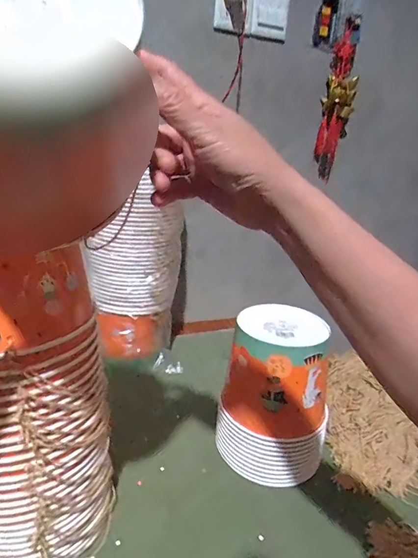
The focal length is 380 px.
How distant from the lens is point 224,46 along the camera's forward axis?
2.660 feet

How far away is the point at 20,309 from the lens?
0.320 meters

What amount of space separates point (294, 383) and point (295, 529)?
0.583 feet

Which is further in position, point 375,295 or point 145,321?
point 145,321

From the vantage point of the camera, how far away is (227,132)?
0.802 ft

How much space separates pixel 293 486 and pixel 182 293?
54.8 centimetres

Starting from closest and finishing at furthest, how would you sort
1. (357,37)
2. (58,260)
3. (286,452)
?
(58,260)
(286,452)
(357,37)

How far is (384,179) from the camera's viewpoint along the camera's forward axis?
125.3 centimetres

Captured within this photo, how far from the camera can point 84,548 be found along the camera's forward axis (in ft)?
1.409

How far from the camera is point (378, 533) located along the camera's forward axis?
465mm

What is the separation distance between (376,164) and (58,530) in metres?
1.245

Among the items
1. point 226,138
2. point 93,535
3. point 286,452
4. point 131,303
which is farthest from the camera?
point 131,303

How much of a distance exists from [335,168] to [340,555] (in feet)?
4.306

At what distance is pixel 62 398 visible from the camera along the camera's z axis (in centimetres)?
35.3

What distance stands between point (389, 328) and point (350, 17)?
3.040 feet

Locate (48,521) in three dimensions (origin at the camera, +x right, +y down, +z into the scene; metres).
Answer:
(-0.161, 0.243, 0.381)

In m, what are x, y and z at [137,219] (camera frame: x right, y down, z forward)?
(-0.125, -0.103, 0.664)

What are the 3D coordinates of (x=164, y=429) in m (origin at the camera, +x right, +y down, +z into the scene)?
(-0.075, 0.250, 0.635)

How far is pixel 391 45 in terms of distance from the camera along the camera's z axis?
2.755 ft

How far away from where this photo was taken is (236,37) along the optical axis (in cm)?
78.6

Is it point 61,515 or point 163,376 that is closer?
point 61,515

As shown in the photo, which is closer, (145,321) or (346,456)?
(346,456)

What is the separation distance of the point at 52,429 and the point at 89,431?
4.9 centimetres
